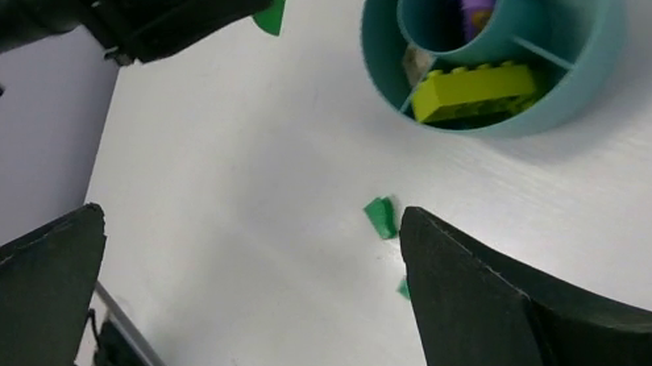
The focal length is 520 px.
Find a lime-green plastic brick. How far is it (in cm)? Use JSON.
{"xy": [488, 88], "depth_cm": 30.2}
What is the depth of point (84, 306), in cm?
13.4
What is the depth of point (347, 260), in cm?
47.1
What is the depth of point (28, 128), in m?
0.756
